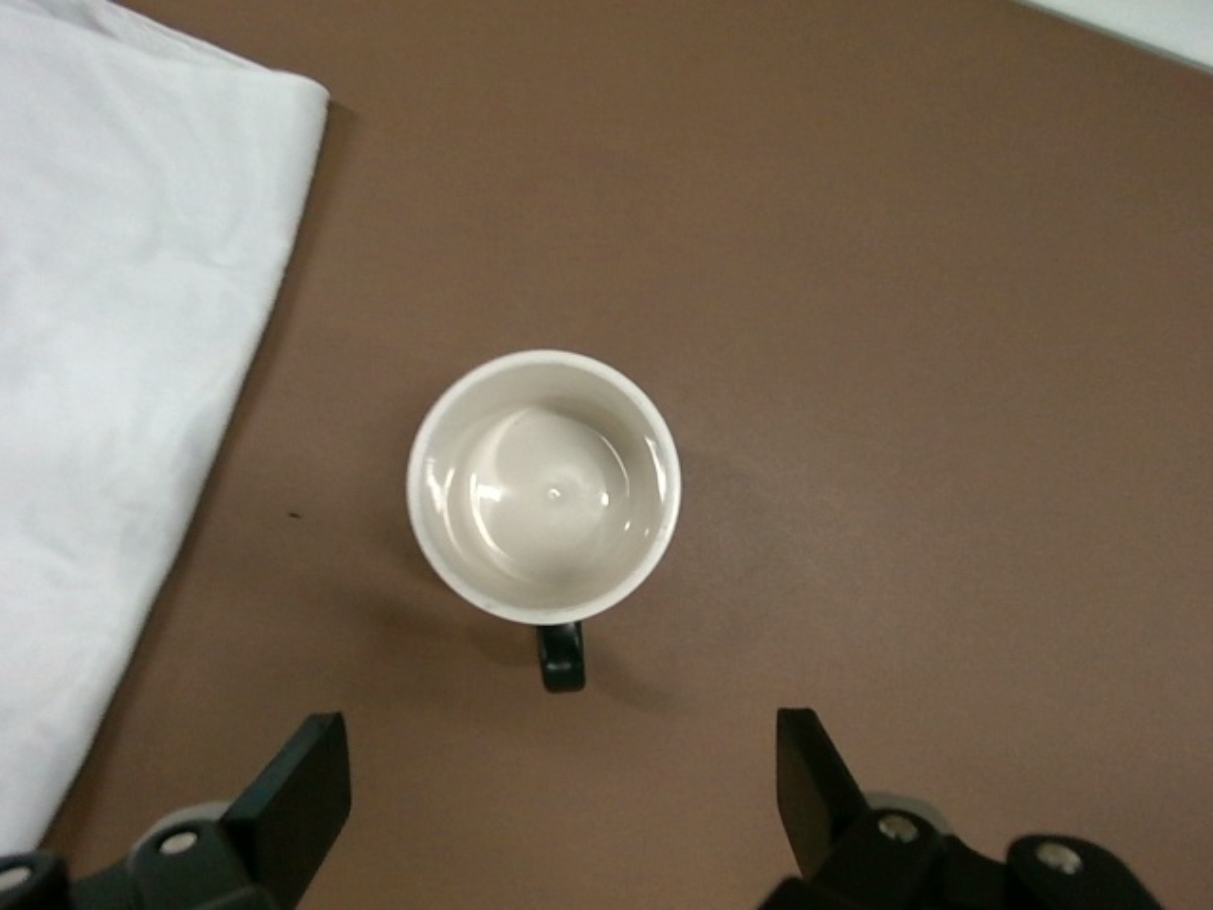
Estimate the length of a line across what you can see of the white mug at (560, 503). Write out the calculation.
Physical size ≈ 9.5 cm
Endpoints: (447, 390), (640, 583)
Apparent size = √((640 - 447)² + (583 - 390)²) = 273 px
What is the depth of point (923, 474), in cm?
34.3
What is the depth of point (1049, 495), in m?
0.34
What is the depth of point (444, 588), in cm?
32.9
